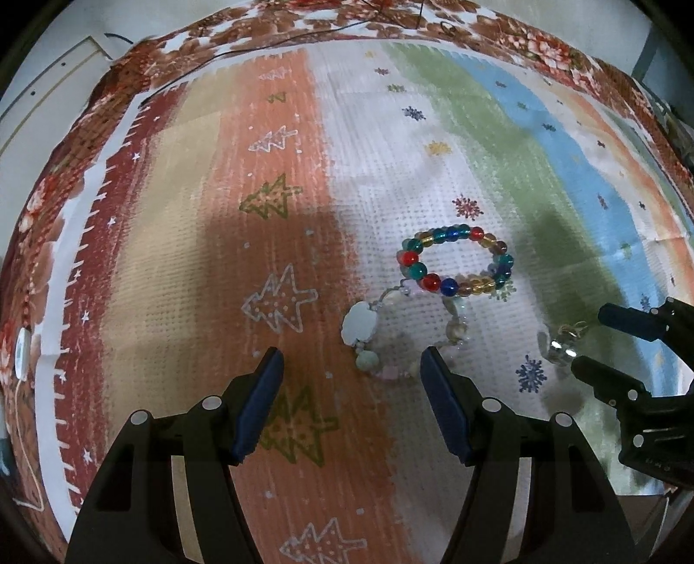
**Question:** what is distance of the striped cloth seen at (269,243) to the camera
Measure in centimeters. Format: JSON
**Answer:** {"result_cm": 15.0}

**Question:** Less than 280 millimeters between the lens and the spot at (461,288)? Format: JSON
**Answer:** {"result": true}

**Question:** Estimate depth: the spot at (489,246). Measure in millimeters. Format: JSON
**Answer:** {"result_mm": 153}

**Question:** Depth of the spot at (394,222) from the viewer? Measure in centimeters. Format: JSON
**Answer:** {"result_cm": 15.7}

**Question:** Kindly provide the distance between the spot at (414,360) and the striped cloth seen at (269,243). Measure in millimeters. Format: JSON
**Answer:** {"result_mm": 103}

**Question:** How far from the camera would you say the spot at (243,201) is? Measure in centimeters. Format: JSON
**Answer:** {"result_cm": 16.3}

